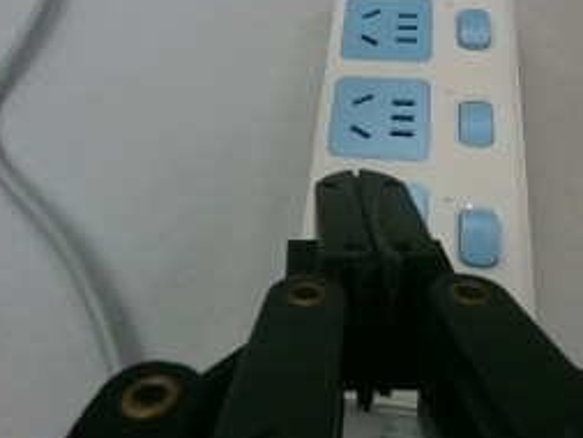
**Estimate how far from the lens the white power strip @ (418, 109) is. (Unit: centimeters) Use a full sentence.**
The distance between the lens and the white power strip @ (418, 109) is 18.0 cm.

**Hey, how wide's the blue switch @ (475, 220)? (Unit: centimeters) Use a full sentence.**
A grasp on the blue switch @ (475, 220) requires a jaw opening of about 1.2 cm.

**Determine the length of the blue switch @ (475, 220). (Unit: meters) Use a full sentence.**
Measured along its longest side, the blue switch @ (475, 220) is about 0.018 m.

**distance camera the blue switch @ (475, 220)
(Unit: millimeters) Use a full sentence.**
The blue switch @ (475, 220) appears at a camera distance of 160 mm.

